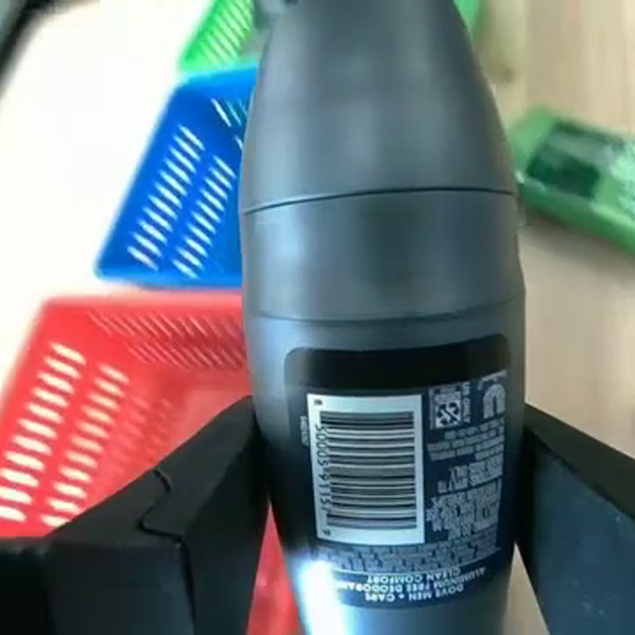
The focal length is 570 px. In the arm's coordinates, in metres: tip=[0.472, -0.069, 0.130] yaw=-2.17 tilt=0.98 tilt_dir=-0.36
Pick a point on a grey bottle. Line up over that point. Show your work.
Grey bottle: pixel (380, 300)
Going straight down, the gripper lands at: (384, 422)
Error right in the image ≈ 0.011 m
Error up in the image ≈ -0.002 m
Image right, in the arm's axes = (cos(yaw), sin(yaw)) = (cos(-2.17), sin(-2.17)) = (-0.564, -0.826)
Image up, in the arm's axes = (-sin(yaw), cos(yaw)) = (0.826, -0.564)
Move = error right * image right + error up * image up = 0.011 * (-0.564, -0.826) + (-0.002) * (0.826, -0.564) = (-0.008, -0.008) m
Goal = tip + move = (0.472, -0.069) + (-0.008, -0.008) = (0.464, -0.077) m
Length of the move = sqrt((-0.008)^2 + (-0.008)^2) = 0.011 m
Lined up already (within 0.02 m)? 0.011 < 0.02, so yes
